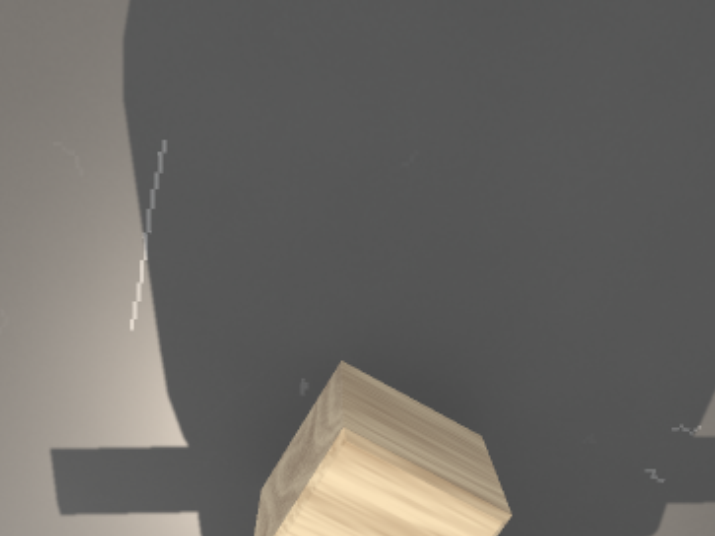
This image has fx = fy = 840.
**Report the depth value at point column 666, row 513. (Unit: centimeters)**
About 13.6 centimetres

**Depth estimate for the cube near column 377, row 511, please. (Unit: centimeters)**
About 10.6 centimetres

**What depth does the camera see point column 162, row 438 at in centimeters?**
About 13.0 centimetres

